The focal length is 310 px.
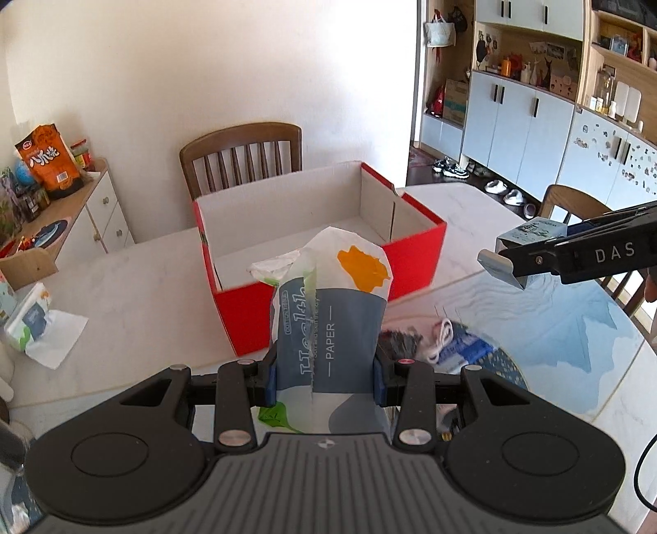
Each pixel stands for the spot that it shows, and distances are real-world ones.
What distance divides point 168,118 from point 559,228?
113.4 cm

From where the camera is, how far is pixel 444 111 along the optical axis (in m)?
2.450

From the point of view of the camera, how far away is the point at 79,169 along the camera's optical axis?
26.95 inches

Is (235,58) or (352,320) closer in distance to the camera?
(352,320)

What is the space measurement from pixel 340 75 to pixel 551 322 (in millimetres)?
1100

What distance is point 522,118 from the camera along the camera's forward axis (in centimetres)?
169.1

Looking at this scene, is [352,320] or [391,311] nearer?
[352,320]

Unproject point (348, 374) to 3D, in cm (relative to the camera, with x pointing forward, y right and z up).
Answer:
(11.6, 0.9, -4.0)

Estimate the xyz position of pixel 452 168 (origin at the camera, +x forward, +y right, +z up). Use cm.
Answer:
(242.2, 111.3, 92.0)

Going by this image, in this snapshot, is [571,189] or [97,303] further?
[571,189]

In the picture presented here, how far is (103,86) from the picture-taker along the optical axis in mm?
692

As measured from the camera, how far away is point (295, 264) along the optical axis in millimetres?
126

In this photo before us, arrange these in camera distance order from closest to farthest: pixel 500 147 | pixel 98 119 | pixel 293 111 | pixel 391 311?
pixel 391 311
pixel 98 119
pixel 293 111
pixel 500 147

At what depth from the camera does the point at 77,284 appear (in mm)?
435

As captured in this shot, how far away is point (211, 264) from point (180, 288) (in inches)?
6.39

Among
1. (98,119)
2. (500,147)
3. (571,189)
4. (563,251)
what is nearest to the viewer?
(563,251)

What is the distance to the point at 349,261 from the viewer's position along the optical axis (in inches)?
5.25

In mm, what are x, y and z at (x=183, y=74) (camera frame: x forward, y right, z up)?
(804, -483, 675)

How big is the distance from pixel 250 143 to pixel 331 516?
115.7 cm

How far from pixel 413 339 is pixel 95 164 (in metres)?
1.150

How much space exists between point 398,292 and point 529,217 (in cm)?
218.3

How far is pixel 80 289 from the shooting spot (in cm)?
42.5

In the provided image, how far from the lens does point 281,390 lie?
111 mm
